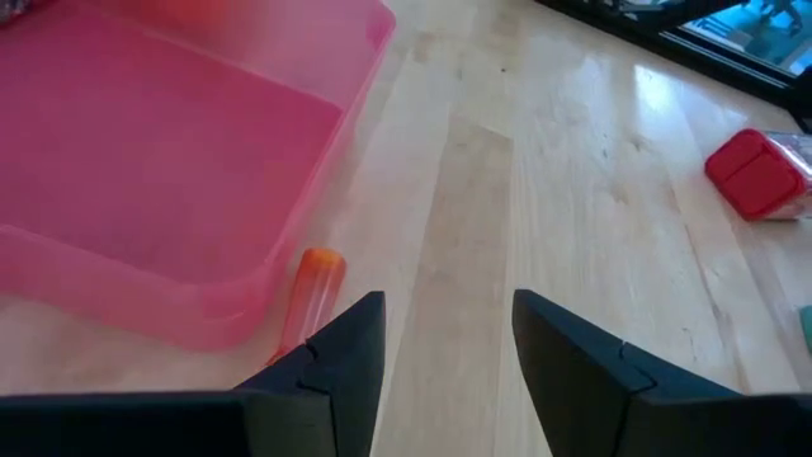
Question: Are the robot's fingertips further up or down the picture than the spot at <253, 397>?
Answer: up

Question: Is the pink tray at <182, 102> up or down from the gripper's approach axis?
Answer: up

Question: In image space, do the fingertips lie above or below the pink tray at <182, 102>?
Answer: below

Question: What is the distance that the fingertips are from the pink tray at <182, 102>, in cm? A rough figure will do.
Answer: 20 cm

